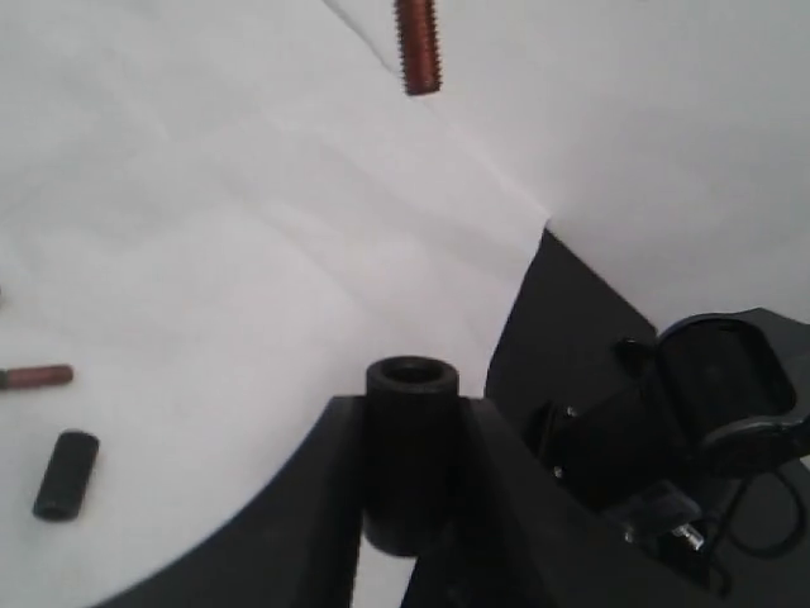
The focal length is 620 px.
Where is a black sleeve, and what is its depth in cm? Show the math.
Pixel: (411, 456)
Endpoints: (411, 356), (411, 556)
Apparent size = 556 - 356 = 200 px
True size ≈ 3.4 cm
Depth = focal length · true size / apparent size = 620 · 3.4 / 200 = 10.5 cm
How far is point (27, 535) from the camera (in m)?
0.256
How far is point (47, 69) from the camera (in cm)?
42.0
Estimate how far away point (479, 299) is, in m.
0.552
